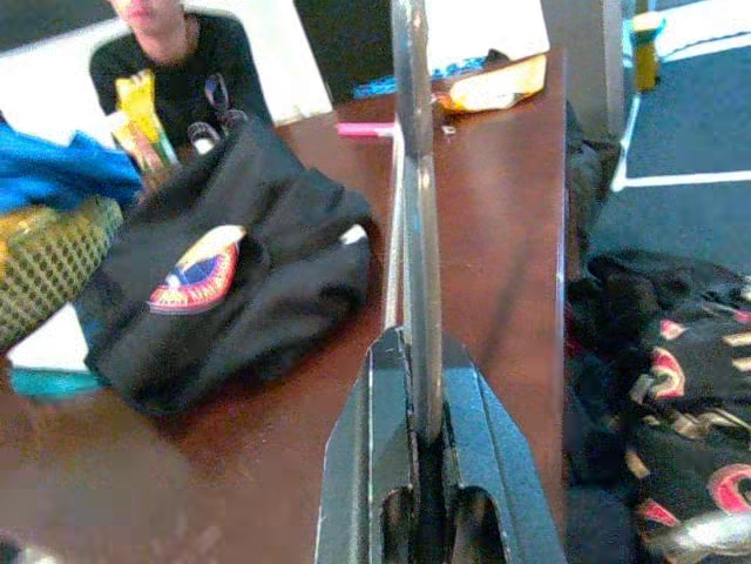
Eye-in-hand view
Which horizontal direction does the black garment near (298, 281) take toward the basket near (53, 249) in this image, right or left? left
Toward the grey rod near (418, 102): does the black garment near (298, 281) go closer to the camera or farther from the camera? closer
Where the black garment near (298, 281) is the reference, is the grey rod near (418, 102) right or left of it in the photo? right
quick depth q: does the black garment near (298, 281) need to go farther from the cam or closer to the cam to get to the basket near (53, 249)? farther
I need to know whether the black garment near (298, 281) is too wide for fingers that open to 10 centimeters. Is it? yes
